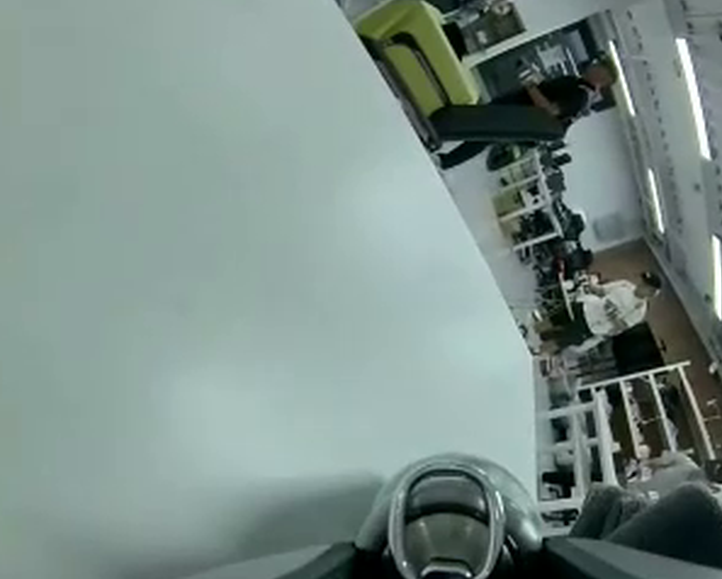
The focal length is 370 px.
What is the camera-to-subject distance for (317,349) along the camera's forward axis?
8.22 inches

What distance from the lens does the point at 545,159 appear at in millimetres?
5092

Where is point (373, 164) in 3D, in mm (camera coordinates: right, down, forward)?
(9, -116, 344)

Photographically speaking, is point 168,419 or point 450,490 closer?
point 450,490

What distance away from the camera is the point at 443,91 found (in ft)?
4.51

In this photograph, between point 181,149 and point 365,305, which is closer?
point 181,149

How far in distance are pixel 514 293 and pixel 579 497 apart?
9.287 feet

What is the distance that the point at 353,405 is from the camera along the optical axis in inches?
8.44

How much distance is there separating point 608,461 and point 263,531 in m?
2.27

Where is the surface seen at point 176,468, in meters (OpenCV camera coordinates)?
(-0.072, 0.063, 0.125)

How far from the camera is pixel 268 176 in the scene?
228 millimetres

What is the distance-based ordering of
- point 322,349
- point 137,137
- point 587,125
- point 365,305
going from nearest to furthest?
point 137,137
point 322,349
point 365,305
point 587,125

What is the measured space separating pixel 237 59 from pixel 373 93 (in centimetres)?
19.9

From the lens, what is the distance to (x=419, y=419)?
263mm

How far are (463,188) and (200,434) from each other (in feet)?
13.28

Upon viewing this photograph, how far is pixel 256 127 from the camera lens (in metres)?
0.23

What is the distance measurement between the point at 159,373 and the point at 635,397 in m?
5.18

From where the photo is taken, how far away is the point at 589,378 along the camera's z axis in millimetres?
4216

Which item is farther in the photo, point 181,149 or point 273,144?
point 273,144

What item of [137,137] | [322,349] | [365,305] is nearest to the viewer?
[137,137]

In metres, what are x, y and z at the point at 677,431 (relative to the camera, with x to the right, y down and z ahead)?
(3.704, 1.567, 3.103)

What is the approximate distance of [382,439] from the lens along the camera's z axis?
0.728 feet

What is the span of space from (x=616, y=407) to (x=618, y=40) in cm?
539.5
